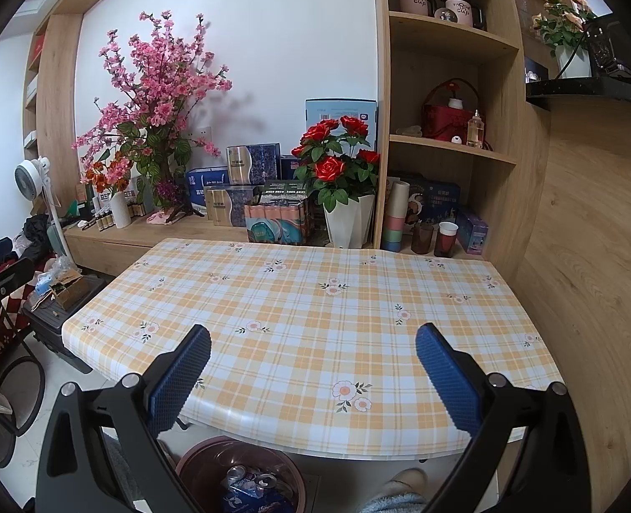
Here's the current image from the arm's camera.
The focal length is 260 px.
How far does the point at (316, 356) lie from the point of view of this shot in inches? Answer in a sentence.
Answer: Relative to the camera, the point at (316, 356) sits at a depth of 17.3 inches.
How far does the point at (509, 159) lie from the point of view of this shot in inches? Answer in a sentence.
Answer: Relative to the camera, the point at (509, 159) sits at a depth of 21.9 inches.
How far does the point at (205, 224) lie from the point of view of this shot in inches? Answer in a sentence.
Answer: Relative to the camera, the point at (205, 224) sits at a depth of 42.1 inches.
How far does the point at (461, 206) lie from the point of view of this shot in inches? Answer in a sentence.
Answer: Relative to the camera, the point at (461, 206) sits at a depth of 36.7 inches.
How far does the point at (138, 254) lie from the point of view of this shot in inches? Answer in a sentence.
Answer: Relative to the camera, the point at (138, 254) sits at a depth of 38.4 inches.
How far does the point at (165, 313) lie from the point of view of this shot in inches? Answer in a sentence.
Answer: Relative to the camera, the point at (165, 313) sits at a depth of 20.4 inches.
